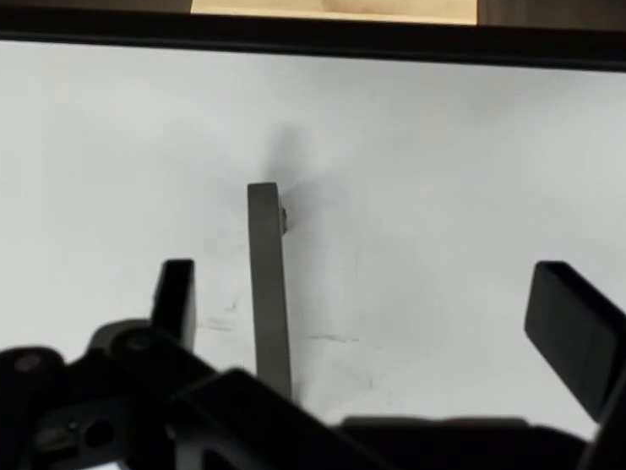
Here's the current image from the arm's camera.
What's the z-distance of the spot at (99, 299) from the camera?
Approximately 250 mm.
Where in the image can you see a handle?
(269, 286)
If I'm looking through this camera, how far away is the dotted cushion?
Can't see any dotted cushion.
